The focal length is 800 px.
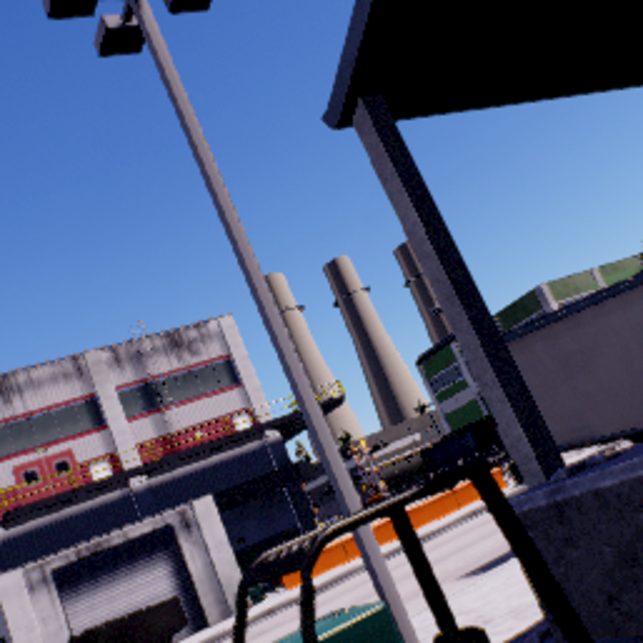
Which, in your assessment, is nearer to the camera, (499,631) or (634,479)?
(634,479)

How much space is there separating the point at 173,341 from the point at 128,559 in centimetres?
1539

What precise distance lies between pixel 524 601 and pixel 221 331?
36.2 m

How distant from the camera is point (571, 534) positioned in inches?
192

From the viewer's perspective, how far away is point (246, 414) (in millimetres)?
45025

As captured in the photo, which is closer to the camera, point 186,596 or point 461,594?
point 461,594

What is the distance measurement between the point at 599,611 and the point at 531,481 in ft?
5.75

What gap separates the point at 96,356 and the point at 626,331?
3255cm

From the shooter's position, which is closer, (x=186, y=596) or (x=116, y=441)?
(x=186, y=596)

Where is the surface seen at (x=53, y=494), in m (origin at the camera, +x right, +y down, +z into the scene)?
(-13.23, 8.51, 39.10)

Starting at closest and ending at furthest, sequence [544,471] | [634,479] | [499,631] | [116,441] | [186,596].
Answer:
[634,479]
[544,471]
[499,631]
[186,596]
[116,441]

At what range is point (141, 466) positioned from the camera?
126 feet

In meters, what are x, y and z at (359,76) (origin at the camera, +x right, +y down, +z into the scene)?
(0.32, -2.16, 7.05)

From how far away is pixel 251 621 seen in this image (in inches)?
1113

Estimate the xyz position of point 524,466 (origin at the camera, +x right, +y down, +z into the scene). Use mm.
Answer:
(1628, 1184, 6560)

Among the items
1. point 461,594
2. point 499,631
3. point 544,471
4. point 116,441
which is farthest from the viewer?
point 116,441

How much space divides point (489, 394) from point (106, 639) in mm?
4356

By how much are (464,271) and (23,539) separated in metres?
36.2

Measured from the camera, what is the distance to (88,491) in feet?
121

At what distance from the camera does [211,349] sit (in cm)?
4573

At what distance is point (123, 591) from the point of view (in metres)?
31.5

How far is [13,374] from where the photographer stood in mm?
40561

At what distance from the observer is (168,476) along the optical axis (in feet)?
137
